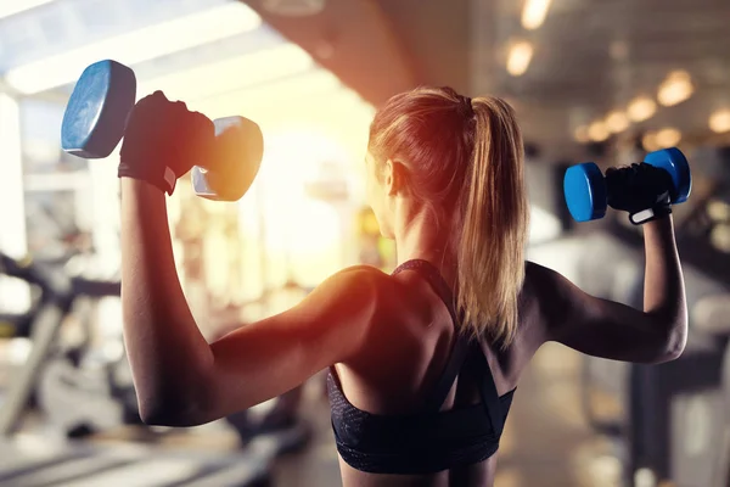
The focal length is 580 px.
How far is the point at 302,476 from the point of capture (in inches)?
99.3

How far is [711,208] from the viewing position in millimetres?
2465

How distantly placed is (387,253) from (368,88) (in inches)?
40.3

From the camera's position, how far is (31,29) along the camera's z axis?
2023 millimetres

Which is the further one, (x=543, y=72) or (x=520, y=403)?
(x=543, y=72)

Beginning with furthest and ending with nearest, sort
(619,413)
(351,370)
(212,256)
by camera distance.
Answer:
1. (212,256)
2. (619,413)
3. (351,370)

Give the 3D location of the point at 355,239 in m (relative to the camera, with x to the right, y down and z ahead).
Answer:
(-0.06, -0.03, 4.05)

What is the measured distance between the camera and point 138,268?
1.78 ft

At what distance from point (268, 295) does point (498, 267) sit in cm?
297

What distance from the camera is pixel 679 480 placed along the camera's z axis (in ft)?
7.23

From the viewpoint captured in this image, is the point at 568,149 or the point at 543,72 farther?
the point at 543,72

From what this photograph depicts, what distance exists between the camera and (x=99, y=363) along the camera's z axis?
3.25 metres

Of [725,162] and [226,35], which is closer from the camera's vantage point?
[725,162]

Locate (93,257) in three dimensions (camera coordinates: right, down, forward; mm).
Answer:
(-1428, 73, 3057)

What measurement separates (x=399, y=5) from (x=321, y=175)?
1103 millimetres

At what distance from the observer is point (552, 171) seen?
2.09 metres

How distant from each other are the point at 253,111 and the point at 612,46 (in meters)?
2.29

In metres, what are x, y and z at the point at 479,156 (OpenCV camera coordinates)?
(0.15, -0.11, 0.75)

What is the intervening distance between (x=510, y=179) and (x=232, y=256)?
11.2ft

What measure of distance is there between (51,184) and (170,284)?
118 inches

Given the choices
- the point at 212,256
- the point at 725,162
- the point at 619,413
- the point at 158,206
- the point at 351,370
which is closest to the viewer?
the point at 158,206

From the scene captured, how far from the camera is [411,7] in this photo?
3.05 meters

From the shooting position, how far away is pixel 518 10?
119 inches
